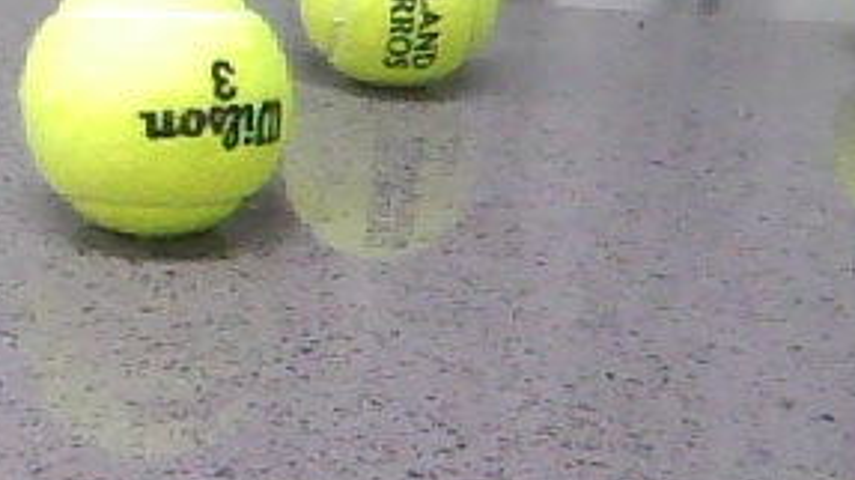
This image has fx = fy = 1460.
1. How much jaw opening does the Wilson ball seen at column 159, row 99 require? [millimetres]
approx. 64 millimetres
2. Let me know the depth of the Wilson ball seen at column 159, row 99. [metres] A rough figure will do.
approx. 0.34 metres
